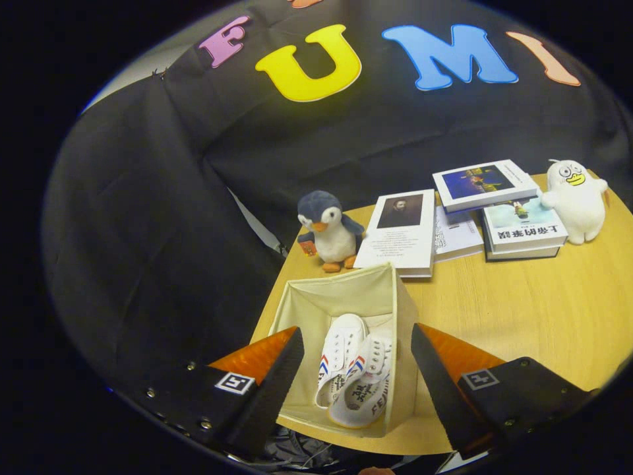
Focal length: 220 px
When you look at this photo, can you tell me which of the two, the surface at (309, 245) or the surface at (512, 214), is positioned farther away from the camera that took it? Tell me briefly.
I'd go with the surface at (309, 245).

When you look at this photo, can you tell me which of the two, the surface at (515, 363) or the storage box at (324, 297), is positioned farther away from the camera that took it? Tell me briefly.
I'd go with the storage box at (324, 297).

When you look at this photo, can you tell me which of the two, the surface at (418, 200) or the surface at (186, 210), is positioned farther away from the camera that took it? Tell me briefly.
I'd go with the surface at (186, 210).

